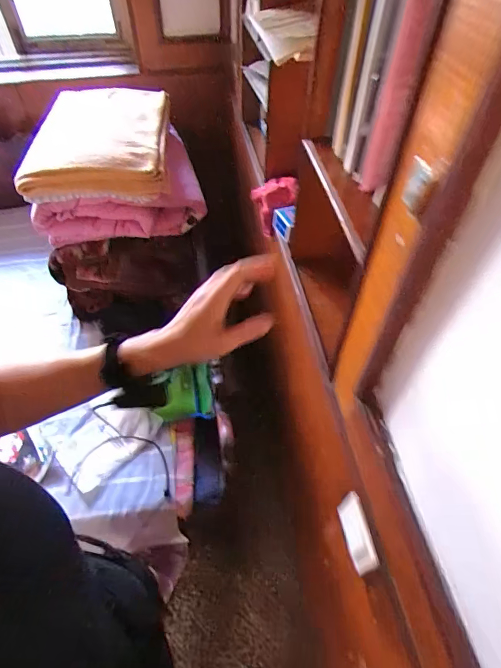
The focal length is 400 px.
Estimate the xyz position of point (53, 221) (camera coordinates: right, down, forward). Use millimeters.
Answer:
(-547, -312, 1098)

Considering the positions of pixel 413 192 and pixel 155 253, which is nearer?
pixel 413 192

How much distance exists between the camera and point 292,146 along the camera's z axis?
1.160 meters

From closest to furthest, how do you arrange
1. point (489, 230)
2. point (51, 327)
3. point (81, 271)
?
point (489, 230) < point (81, 271) < point (51, 327)

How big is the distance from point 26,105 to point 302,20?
1021 millimetres

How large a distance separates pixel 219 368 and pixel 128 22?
3.971 ft

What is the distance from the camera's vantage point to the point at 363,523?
56.0 cm

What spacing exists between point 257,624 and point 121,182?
1.385 meters

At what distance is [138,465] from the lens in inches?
40.13

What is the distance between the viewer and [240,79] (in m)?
1.073

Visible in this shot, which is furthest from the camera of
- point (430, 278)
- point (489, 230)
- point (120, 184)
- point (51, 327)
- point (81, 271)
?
point (51, 327)

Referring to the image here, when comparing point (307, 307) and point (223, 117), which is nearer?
point (307, 307)

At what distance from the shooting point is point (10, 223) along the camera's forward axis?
1.479 metres

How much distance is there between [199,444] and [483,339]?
0.768 m

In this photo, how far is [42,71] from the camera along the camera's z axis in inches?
52.20

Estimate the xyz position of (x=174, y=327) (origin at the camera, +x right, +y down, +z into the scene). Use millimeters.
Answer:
(-89, -8, 465)

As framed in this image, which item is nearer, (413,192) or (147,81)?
(413,192)

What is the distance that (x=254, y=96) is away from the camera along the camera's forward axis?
108.0cm

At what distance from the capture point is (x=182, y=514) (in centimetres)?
95.7

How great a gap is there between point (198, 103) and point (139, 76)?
0.987 ft

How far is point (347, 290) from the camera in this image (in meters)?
0.787

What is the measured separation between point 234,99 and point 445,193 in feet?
3.495

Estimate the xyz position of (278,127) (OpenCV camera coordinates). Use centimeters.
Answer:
(7.9, -57.7, 111.0)
